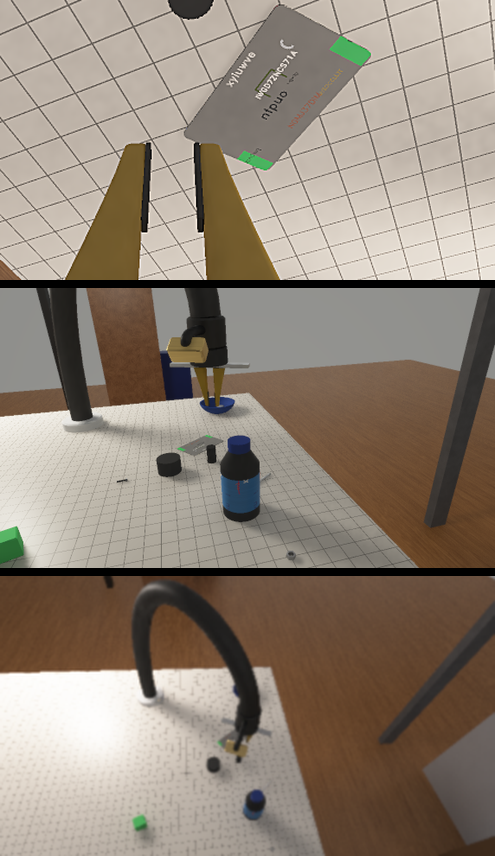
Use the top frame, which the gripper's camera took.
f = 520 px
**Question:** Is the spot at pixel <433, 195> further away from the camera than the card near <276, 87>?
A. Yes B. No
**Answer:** A

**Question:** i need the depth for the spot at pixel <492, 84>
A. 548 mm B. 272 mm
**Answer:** B

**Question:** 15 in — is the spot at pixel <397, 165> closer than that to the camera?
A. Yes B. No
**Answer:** A

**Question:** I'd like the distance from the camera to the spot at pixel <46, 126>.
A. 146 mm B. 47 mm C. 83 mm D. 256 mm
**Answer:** D

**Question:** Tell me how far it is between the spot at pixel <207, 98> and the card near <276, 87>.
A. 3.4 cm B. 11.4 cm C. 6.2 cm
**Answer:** A

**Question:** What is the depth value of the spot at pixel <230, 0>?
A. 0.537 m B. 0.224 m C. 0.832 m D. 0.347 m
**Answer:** B

